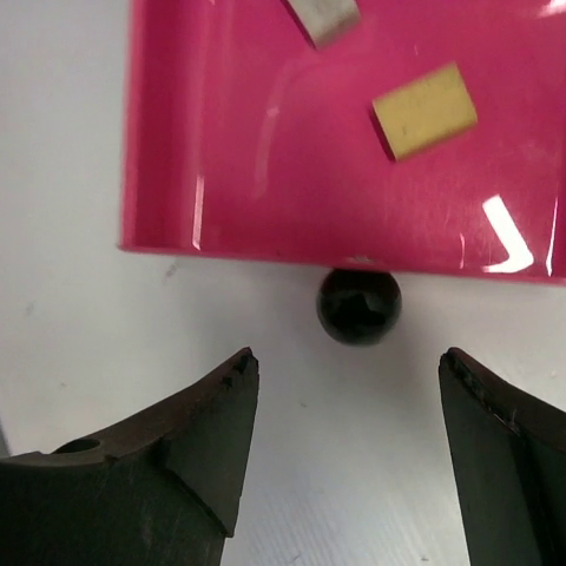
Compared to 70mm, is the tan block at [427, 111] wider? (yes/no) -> no
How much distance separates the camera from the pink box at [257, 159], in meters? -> 0.174m
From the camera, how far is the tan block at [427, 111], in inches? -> 6.4in
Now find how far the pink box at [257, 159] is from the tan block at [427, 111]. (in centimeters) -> 6.5cm
